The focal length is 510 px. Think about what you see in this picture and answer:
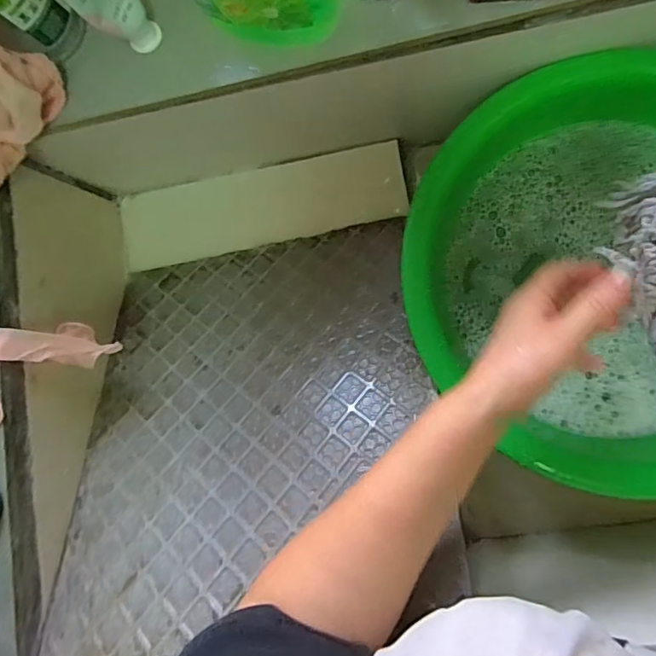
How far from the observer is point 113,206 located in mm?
614

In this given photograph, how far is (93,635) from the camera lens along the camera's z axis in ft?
1.447

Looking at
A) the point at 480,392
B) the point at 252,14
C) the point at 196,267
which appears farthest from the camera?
the point at 196,267

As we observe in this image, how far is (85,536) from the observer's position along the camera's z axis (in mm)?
482

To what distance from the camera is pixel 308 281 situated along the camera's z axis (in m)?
0.551

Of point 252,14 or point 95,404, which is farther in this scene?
point 95,404

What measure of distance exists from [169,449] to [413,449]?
270mm

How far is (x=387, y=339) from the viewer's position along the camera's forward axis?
0.482 meters

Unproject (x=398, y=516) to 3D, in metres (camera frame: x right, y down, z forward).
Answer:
(0.045, 0.110, 0.314)

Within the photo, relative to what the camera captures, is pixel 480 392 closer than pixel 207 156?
Yes

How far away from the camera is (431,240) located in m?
0.455

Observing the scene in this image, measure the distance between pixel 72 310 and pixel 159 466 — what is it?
7.03 inches

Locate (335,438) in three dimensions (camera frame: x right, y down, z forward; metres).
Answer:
(0.011, 0.093, 0.454)

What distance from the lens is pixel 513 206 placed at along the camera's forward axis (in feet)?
1.619

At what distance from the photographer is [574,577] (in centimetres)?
42.0

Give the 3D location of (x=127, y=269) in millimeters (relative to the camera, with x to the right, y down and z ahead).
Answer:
(-228, -73, 628)

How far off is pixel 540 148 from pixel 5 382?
0.522 metres

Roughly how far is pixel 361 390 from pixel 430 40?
0.301m

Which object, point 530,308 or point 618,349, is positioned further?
point 618,349

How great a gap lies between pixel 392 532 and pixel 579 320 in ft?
0.558

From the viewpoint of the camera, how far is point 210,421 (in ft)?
1.653

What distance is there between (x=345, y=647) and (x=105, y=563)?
271 millimetres

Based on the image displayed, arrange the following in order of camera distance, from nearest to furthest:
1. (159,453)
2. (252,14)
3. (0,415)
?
(252,14)
(0,415)
(159,453)
